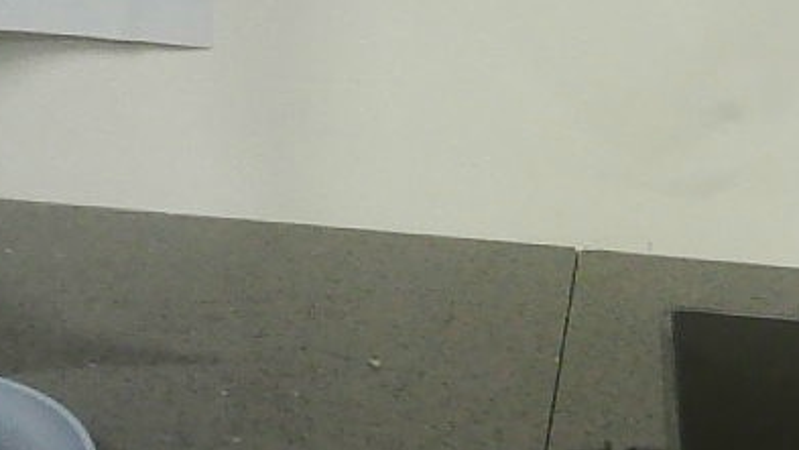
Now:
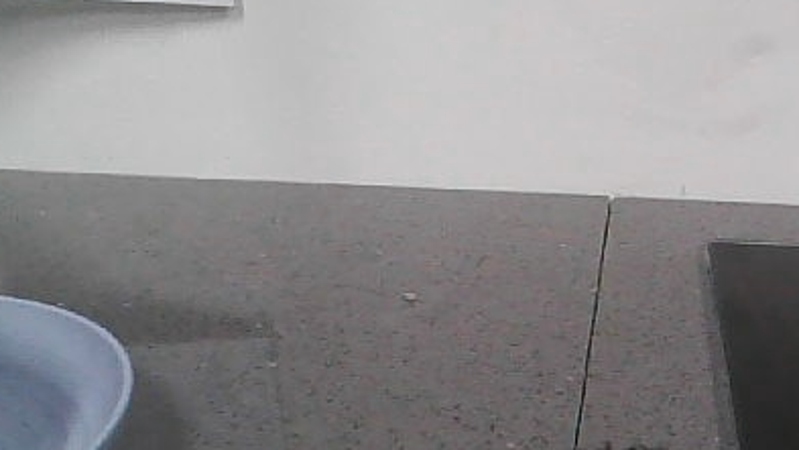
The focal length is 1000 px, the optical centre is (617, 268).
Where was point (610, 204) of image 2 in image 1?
[578, 258]
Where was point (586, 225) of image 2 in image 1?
[553, 281]
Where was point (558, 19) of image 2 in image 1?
[534, 76]
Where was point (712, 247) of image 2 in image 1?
[675, 315]
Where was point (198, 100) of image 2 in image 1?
[170, 137]
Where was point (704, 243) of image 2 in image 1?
[668, 308]
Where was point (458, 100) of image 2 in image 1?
[431, 149]
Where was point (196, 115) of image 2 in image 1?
[168, 150]
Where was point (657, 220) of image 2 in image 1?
[622, 281]
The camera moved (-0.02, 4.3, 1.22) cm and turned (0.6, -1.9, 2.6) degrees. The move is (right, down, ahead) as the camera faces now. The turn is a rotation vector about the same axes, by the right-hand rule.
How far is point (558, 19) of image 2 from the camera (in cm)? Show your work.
Match in image 1: (534, 76)
Lens distortion: small
With the camera's turn undone = (534, 76) rotated by (-0.6, 1.9, -2.6) degrees = (559, 90)
Parallax in y = 90 − 19 = 71 px
Pixels from centre = 90 − 268 = -178 px
Depth = (focal length × move down − pixels from centre × move ahead) ÷ parallax = (1000 × 4.3 − (-178) × 1.22) ÷ 71 = (4300 − (-217.16)) ÷ 71 = 4517.16 ÷ 71 = 63.6 cm
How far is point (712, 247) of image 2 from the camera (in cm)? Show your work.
Match in image 1: (675, 315)
Lens distortion: small
With the camera's turn undone = (675, 315) rotated by (-0.6, 1.9, -2.6) degrees = (711, 322)
Parallax in y = 322 − 247 = 75 px
Pixels from centre = 322 − 268 = 54 px
Depth = (focal length × move down − pixels from centre × move ahead) ÷ parallax = (1000 × 4.3 − 54 × 1.22) ÷ 75 = (4300 − 65.88) ÷ 75 = 4234.12 ÷ 75 = 56.5 cm
